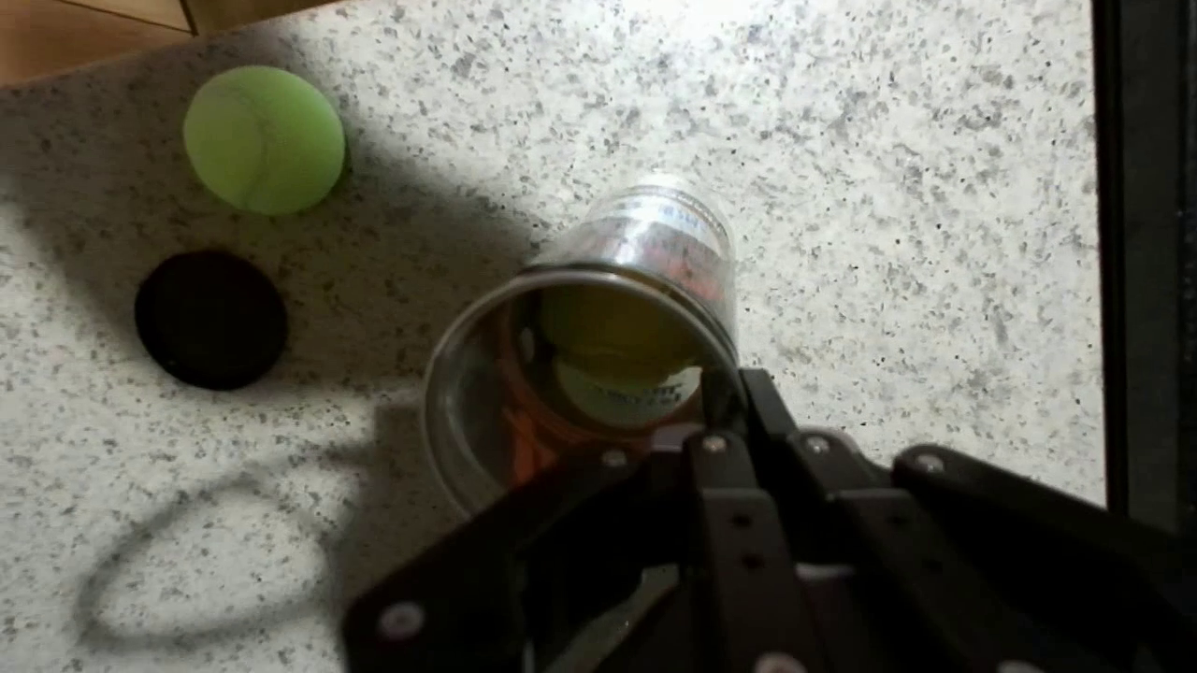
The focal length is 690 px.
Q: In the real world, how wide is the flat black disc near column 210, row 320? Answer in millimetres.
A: 76 millimetres
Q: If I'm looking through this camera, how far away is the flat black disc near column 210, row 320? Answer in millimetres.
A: 371 millimetres
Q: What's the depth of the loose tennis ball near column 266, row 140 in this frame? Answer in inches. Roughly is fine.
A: 12 inches
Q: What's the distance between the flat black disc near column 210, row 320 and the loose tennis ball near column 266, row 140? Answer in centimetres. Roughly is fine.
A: 13 centimetres
